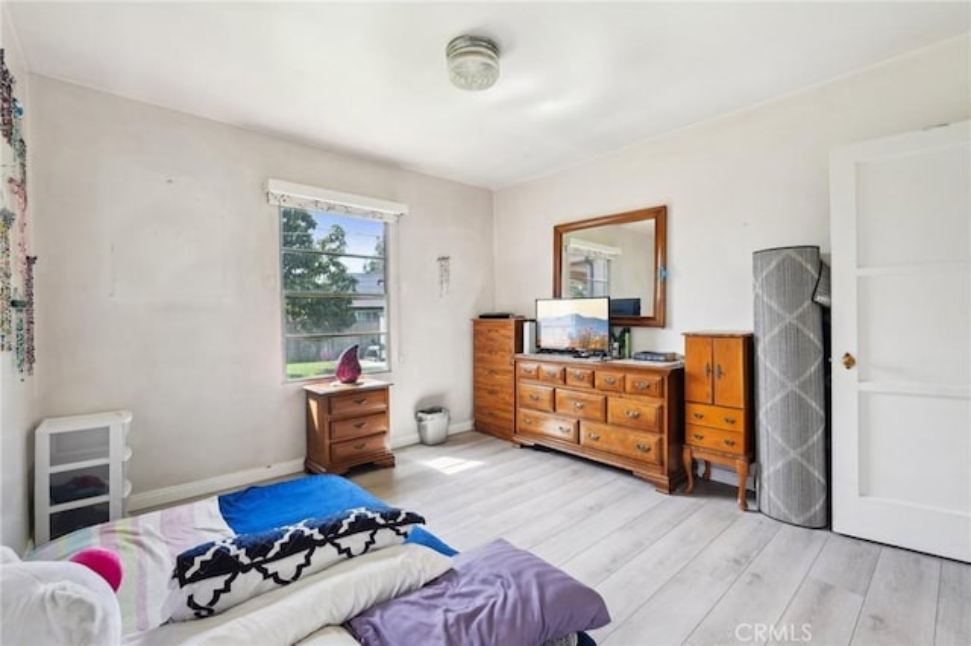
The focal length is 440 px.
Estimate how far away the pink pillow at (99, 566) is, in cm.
115.2
